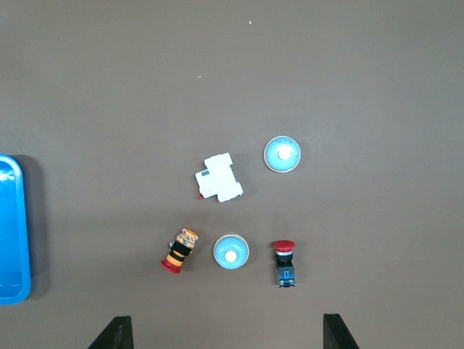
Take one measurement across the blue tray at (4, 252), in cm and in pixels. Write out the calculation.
Real size ≈ 25.9 cm
Opposite edges: (5, 155), (5, 304)
Size in the image = 304 - 155 = 149 px
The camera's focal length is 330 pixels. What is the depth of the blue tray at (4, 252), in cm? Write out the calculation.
Depth = focal length · real size / size in the image = 330 · 25.9 / 149 = 57.4 cm
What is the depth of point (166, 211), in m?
0.588
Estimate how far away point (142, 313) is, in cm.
60.6
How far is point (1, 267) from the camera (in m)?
0.586
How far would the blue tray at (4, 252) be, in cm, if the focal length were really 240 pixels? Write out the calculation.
Depth = focal length · real size / size in the image = 240 · 25.9 / 149 = 41.7 cm
